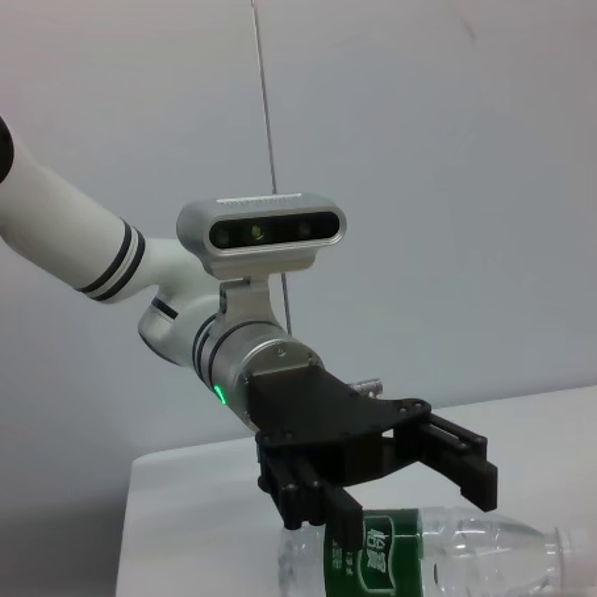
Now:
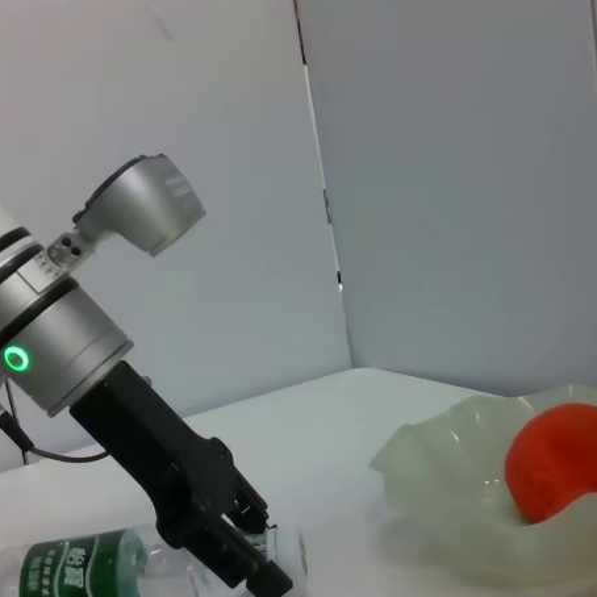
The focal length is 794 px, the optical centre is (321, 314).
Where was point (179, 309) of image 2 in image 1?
[450, 302]
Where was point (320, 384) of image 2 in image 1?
[586, 393]
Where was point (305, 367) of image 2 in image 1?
[570, 374]
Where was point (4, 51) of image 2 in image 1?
[321, 51]
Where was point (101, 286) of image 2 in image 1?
[381, 272]
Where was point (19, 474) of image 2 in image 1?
hidden
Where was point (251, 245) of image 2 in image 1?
[528, 244]
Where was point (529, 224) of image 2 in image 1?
out of view
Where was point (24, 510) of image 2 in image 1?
hidden
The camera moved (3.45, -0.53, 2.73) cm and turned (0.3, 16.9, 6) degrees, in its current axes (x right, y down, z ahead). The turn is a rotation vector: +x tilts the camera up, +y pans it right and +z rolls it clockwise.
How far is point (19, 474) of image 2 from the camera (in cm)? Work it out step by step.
In image 1: hidden, so can't triangulate
Estimated depth ≈ 79.8 cm
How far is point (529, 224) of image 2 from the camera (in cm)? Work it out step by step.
In image 1: out of view, so can't triangulate
Estimated depth ≈ 73.5 cm
